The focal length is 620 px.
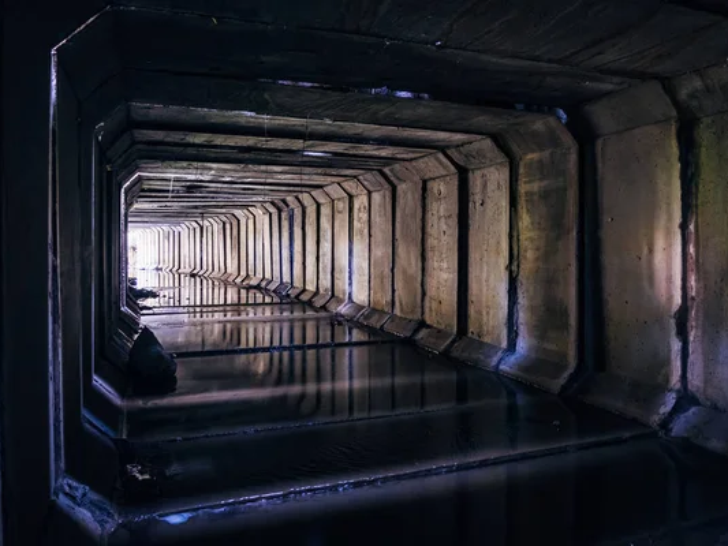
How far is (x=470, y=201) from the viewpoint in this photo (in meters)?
9.72

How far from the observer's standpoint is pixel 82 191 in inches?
201

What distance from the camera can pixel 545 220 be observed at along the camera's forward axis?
25.8 ft

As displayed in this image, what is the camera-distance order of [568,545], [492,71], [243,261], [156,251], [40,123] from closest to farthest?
[40,123] < [568,545] < [492,71] < [243,261] < [156,251]

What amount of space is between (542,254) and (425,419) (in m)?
2.98

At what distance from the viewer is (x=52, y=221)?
335cm

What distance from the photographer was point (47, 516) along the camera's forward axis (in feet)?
9.97

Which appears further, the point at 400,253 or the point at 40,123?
the point at 400,253

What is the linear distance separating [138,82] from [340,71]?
6.45 feet

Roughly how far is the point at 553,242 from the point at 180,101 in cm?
469

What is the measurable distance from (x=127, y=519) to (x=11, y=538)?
155 cm

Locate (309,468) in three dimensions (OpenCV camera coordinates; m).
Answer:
(-0.42, 1.51, 4.75)

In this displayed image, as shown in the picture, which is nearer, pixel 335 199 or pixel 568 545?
pixel 568 545

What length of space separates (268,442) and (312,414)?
0.97 m

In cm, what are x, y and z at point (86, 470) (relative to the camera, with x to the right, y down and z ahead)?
(-187, 133, 416)

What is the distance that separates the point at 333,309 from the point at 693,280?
10.4 meters

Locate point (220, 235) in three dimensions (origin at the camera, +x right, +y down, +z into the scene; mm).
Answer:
(-6740, -1766, 29007)

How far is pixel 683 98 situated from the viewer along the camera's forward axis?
18.7 ft

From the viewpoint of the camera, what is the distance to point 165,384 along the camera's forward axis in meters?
7.55

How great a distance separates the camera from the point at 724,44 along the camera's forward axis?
15.4 ft

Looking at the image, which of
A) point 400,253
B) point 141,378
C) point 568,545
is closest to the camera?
point 568,545

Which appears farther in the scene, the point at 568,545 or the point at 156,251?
the point at 156,251

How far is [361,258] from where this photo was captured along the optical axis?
1414 centimetres
